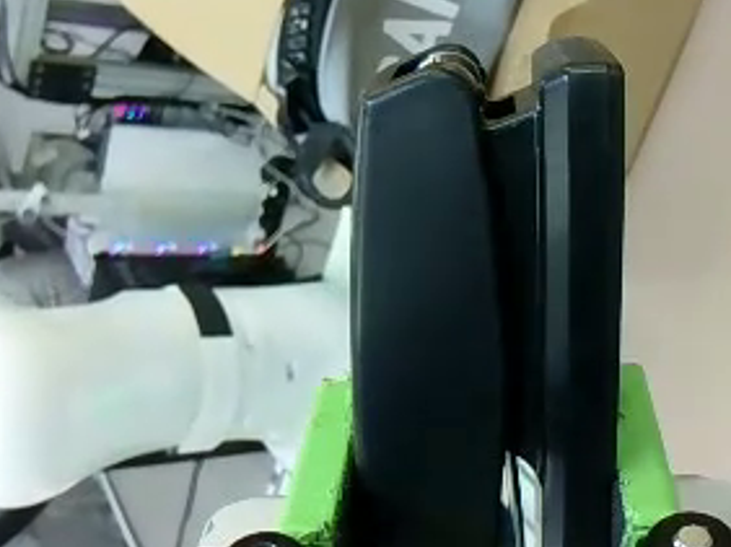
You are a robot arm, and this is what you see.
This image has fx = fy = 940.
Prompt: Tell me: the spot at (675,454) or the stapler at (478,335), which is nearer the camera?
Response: stapler at (478,335)

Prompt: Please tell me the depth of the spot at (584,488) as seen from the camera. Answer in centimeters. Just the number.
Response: 12.0

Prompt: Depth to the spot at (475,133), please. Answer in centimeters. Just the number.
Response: 11.4

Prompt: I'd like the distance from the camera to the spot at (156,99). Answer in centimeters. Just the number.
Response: 226.6

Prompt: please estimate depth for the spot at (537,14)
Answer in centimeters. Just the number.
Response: 33.3

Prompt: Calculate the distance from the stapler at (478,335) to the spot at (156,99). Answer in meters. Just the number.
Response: 2.253

